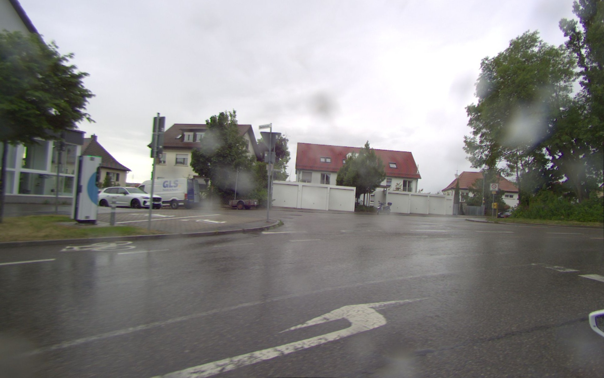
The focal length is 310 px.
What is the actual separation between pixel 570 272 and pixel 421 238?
3769 millimetres

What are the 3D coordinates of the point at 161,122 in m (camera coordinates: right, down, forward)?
(-3.81, -1.77, 8.26)

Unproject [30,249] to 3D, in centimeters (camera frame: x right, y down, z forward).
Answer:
(-548, 111, 621)

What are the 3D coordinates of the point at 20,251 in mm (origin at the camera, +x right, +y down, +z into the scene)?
(-5565, 1128, 6070)

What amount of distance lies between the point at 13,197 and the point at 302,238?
12.4 m

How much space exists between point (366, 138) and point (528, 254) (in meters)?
29.1

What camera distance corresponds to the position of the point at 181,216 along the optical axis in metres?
11.3

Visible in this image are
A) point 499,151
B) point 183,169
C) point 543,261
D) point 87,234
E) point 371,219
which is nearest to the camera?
point 543,261

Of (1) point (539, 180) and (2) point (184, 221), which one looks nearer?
(2) point (184, 221)

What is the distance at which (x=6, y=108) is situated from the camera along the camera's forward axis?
6.86 meters

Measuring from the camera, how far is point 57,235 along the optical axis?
6.88m

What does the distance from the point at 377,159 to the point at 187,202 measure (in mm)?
20351

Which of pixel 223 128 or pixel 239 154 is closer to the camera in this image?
pixel 223 128

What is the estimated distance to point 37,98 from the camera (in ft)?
24.5

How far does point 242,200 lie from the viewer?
2517 cm

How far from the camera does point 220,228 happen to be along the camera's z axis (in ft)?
29.9

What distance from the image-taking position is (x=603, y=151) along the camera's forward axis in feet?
58.8

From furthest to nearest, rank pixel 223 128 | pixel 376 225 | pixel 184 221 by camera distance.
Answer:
1. pixel 223 128
2. pixel 376 225
3. pixel 184 221

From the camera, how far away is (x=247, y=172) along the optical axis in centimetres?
3044

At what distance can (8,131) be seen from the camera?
7483 millimetres

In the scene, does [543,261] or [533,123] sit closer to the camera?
[543,261]

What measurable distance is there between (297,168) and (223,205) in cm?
2542

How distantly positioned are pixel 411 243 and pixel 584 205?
17525mm
